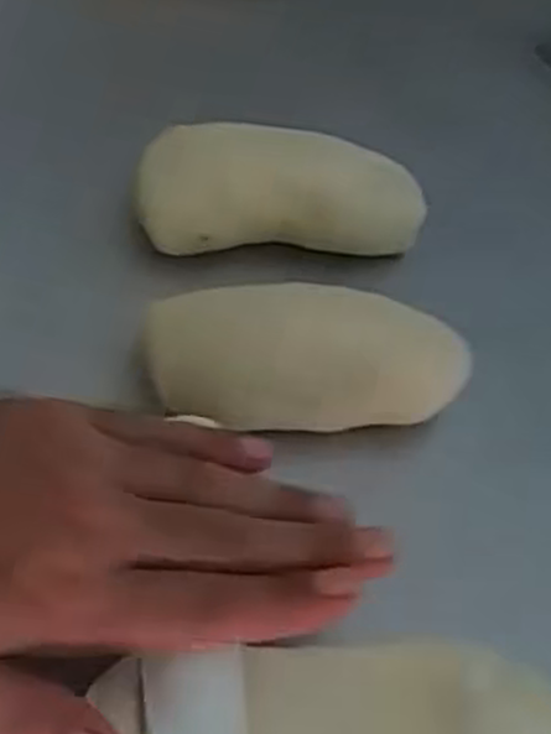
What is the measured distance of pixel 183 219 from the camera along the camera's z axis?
42.0 cm

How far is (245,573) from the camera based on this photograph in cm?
31.2

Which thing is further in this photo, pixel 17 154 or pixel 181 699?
pixel 17 154

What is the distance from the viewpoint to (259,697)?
0.341 meters

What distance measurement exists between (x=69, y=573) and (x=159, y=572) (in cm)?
2.8

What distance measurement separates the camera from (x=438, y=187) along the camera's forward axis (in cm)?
49.8

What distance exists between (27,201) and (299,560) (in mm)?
568

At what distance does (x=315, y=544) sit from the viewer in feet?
1.060

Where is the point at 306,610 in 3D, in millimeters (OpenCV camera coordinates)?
(9, 74, 309)

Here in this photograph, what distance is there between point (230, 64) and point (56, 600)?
44.9 centimetres

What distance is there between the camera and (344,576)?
31.6 centimetres

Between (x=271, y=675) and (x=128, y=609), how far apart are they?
73 millimetres

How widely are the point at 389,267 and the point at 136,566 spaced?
0.217 meters

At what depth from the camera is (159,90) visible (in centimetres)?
68.0

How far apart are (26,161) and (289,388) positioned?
0.485 metres

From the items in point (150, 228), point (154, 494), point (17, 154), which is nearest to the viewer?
point (154, 494)

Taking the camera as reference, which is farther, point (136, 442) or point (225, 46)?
point (225, 46)

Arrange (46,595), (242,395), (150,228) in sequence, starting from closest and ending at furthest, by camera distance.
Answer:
(46,595) → (242,395) → (150,228)

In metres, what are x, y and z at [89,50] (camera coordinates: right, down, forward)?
(-0.130, -0.223, 0.665)

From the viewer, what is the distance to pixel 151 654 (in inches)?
11.80

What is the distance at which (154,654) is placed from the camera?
0.300m

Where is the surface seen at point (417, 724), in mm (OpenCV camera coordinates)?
(45, 115, 334)
